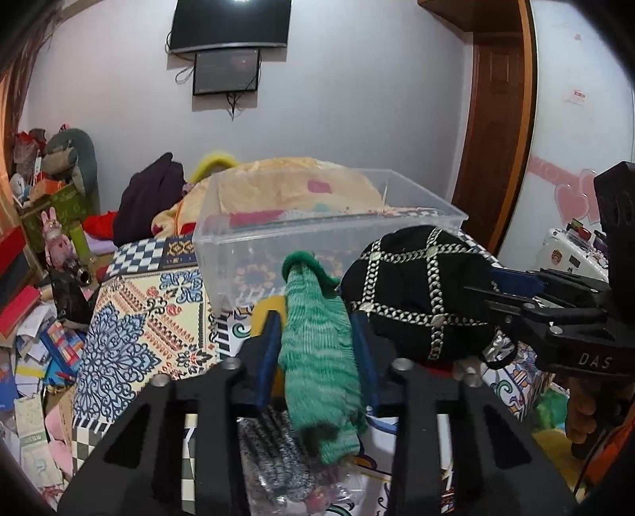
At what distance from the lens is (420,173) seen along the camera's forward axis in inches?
79.58

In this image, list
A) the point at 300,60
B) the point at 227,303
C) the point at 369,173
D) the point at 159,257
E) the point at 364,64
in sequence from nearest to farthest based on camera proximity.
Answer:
the point at 227,303 < the point at 159,257 < the point at 369,173 < the point at 300,60 < the point at 364,64

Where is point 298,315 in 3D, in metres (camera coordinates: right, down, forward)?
(-0.010, 0.029, 0.115)

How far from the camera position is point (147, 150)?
1.182m

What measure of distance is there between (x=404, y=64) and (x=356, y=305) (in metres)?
2.090

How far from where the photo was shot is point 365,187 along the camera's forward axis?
34.4cm

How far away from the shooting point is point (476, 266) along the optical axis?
0.138 m

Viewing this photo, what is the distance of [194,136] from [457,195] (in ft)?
7.848

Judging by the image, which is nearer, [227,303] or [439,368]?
[439,368]

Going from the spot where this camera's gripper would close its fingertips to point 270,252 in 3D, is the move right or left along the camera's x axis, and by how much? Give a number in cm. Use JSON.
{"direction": "left", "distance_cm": 3.4}

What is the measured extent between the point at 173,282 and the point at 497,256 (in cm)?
163.3

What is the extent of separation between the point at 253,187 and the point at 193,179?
1.381m

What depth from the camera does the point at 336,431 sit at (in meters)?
0.080

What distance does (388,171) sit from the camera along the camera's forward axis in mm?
340

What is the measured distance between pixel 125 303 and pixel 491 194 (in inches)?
94.25

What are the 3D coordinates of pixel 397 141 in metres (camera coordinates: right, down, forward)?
(0.654, -0.941, 1.771)

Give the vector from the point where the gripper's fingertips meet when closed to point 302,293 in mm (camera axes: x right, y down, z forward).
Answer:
(-8, -15, -2)

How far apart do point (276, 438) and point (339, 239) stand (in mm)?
144

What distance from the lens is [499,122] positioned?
56.47 inches

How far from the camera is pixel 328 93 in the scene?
1.402 metres

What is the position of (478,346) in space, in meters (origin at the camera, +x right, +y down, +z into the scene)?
(0.108, 0.061, 0.131)

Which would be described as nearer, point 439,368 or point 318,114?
point 439,368

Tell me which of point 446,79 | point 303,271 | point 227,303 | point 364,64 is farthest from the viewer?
point 446,79

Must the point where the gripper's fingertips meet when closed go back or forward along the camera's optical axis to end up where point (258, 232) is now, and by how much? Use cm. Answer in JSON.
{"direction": "forward", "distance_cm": 3.4}

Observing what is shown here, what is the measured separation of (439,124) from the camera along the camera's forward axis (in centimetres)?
179.5

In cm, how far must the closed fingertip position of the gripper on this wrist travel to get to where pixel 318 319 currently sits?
1.9

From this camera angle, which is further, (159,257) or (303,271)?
(159,257)
